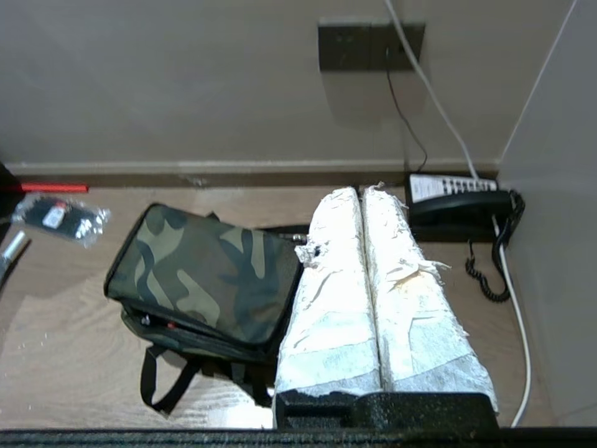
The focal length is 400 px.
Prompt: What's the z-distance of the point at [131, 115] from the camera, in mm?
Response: 839 millimetres.

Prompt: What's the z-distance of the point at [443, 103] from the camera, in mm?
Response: 765 millimetres.

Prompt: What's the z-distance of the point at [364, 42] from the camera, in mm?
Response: 664 millimetres.

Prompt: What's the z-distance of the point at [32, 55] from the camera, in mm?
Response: 734 millimetres.

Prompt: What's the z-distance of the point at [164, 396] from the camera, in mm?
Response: 732 millimetres.

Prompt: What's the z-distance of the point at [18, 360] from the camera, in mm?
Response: 804 millimetres.

